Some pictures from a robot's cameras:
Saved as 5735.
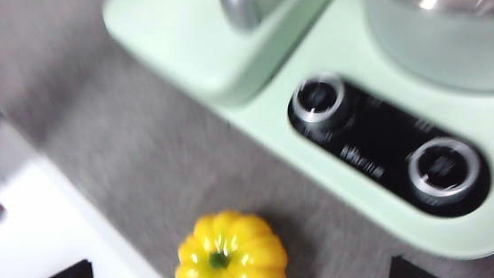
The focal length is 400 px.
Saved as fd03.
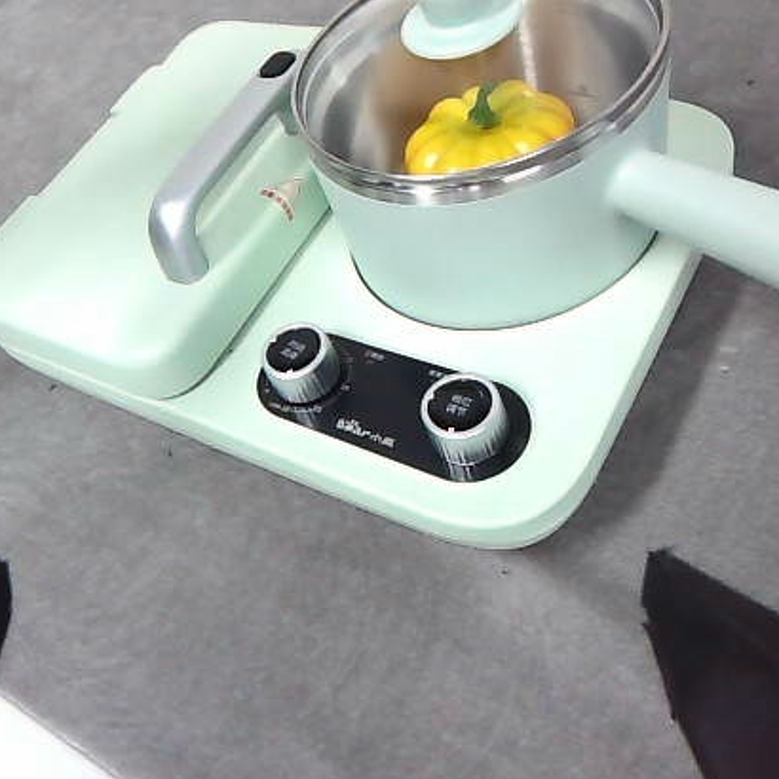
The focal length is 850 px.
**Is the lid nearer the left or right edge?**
right

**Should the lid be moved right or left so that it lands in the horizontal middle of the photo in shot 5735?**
right

